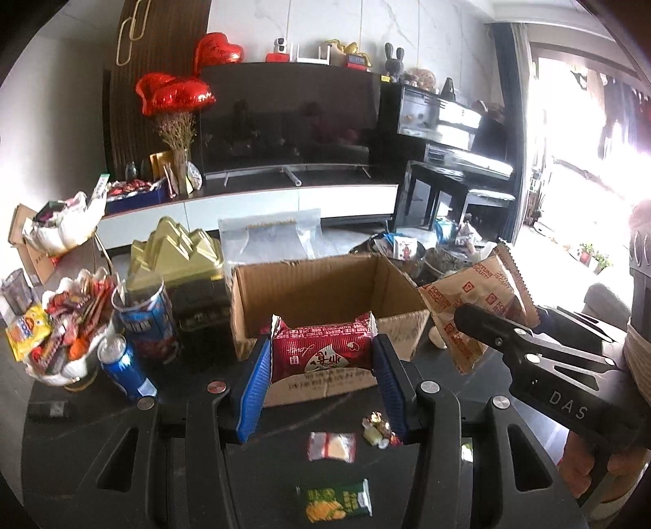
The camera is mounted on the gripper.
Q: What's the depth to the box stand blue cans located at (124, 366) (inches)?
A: It's roughly 9.4 in from the lens.
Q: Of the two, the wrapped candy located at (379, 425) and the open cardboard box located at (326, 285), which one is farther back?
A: I'd go with the open cardboard box.
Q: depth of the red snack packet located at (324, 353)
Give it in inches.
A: Roughly 4.4 in.
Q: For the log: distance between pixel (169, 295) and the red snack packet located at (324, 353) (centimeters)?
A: The distance is about 37.8 cm.
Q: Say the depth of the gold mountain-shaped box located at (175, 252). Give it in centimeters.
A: It's 39.3 cm away.
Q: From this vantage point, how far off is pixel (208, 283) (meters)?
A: Looks like 0.413 m.
